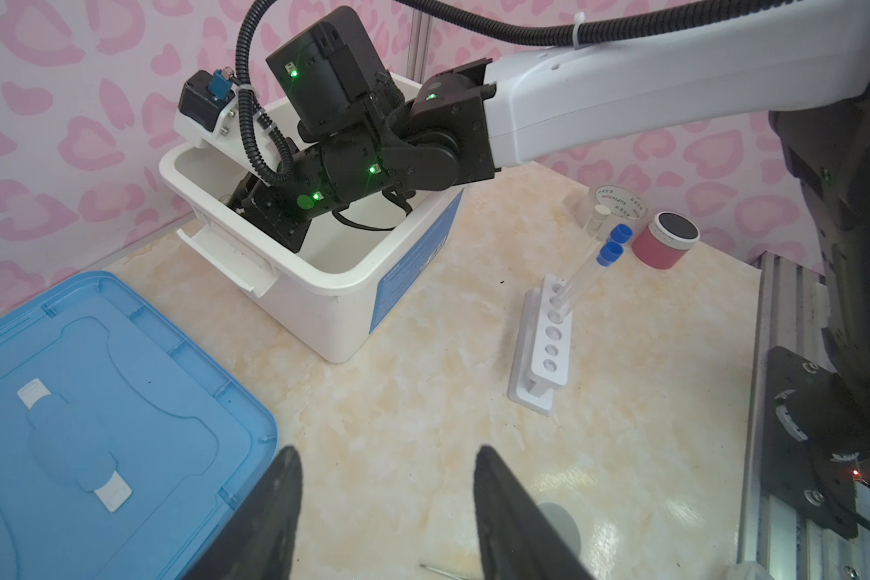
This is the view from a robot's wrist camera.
Input: Sliding the blue cap located at (613, 250) straight sideways out of the frame, which way is the shorter trip, right or left?
Output: Right.
Input: From the camera's view, is it false that the blue cap located at (613, 250) is to the right of the gripper?
Output: No.
